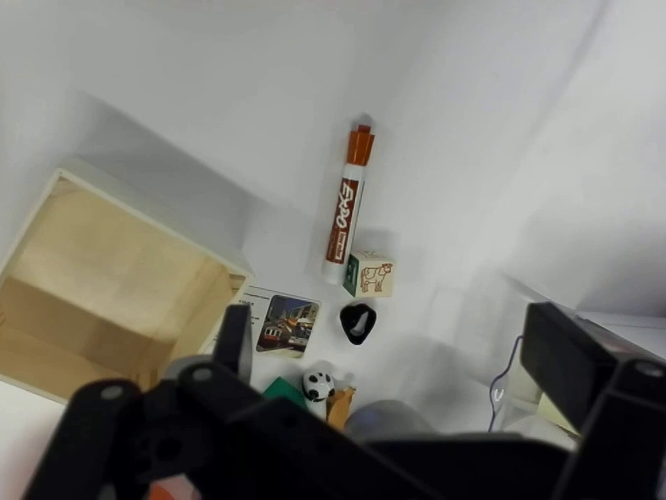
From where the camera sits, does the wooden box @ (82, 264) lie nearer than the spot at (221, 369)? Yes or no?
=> No.
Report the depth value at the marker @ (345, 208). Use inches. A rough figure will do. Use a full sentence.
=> Looking through the camera, the marker @ (345, 208) is about 15 inches away.
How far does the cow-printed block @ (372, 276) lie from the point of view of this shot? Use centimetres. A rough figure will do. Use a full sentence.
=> From where the picture was taken, the cow-printed block @ (372, 276) is about 39 centimetres away.
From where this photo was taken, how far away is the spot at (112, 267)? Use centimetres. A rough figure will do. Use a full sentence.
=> The camera is separated from the spot at (112, 267) by 35 centimetres.
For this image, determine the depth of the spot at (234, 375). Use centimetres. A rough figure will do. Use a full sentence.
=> The distance from the camera to the spot at (234, 375) is 11 centimetres.
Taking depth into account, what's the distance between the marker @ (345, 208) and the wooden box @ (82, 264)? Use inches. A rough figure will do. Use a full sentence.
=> The real-world distance between the marker @ (345, 208) and the wooden box @ (82, 264) is approximately 8 inches.
